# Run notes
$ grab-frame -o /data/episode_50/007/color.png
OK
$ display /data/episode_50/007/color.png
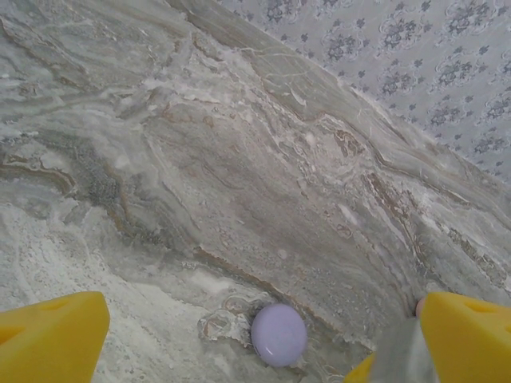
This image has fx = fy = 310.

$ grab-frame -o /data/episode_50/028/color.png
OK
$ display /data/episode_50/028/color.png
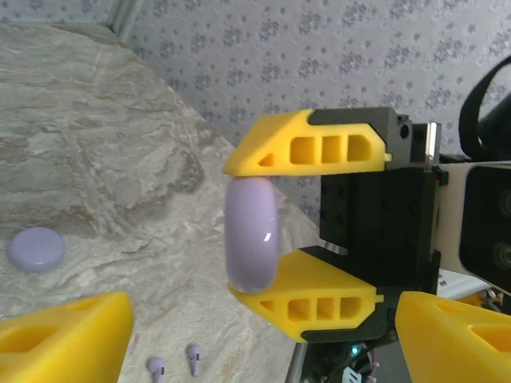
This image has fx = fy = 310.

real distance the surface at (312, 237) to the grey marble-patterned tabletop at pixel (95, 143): 18.4 inches.
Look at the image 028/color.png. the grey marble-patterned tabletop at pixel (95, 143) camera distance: 19.0 inches.
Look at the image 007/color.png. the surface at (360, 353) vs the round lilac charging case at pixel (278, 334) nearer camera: The round lilac charging case at pixel (278, 334).
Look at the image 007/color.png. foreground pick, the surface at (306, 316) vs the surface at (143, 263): The surface at (143, 263).
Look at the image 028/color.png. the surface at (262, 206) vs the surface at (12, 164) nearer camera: The surface at (262, 206).
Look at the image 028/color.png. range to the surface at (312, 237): 27.6 inches.
